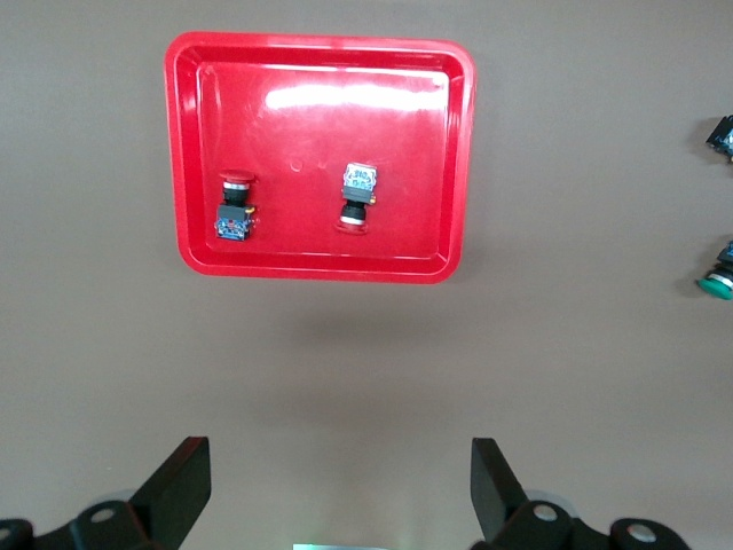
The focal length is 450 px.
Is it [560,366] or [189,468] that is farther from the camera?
[560,366]

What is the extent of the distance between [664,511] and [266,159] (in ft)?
2.439

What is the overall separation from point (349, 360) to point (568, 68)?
1.421 feet

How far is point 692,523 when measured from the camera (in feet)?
2.130

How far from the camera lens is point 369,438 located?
2.029 feet

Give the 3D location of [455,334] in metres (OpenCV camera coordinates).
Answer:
(0.110, 0.070, 0.575)

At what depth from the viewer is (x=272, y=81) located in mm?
497

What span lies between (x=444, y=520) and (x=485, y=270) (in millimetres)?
384

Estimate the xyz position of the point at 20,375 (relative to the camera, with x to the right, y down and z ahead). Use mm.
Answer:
(-476, 130, 599)

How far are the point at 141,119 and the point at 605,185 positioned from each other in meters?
0.549

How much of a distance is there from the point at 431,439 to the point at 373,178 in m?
0.366

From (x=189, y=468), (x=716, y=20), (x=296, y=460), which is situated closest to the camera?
(x=189, y=468)

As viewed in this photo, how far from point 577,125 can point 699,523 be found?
0.605 metres

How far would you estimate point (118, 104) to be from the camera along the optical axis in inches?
19.92

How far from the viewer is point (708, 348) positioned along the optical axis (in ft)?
1.894

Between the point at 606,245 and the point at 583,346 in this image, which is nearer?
the point at 606,245

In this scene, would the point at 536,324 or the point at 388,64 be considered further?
the point at 536,324

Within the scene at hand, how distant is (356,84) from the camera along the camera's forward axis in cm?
49.7

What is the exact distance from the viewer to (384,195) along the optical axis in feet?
1.737

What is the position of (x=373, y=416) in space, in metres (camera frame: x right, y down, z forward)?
(0.005, 0.187, 0.609)

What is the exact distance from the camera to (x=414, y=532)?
0.661m

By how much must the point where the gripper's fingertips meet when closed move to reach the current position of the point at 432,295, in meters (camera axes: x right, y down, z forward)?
(0.089, -0.043, 0.398)

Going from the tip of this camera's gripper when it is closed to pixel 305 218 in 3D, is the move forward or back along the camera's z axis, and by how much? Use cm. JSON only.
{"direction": "forward", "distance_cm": 37.3}

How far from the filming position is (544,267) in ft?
1.806

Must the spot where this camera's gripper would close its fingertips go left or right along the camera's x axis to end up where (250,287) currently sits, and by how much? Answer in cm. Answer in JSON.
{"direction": "left", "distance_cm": 14.1}

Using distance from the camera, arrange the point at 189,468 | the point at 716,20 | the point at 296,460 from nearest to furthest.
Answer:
the point at 189,468 < the point at 716,20 < the point at 296,460

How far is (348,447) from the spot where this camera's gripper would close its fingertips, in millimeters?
490
